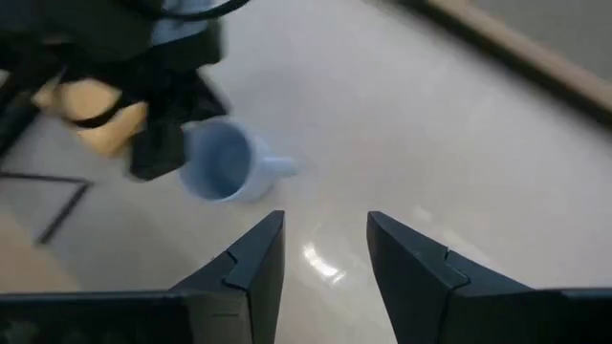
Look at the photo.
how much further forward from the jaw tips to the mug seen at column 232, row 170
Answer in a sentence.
The approach-axis offset between the TCP and the mug seen at column 232, row 170 is 273 mm.

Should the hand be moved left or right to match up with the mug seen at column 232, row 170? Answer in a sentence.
The lateral correction needed for the mug seen at column 232, row 170 is to the left.

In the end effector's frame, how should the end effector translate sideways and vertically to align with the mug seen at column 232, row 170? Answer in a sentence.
The alignment correction needed for the mug seen at column 232, row 170 in the gripper's own frame is 100 mm left and 80 mm down.

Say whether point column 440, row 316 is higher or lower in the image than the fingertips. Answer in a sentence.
In the image, point column 440, row 316 appears lower than the fingertips.

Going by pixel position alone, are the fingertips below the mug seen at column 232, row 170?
Yes.

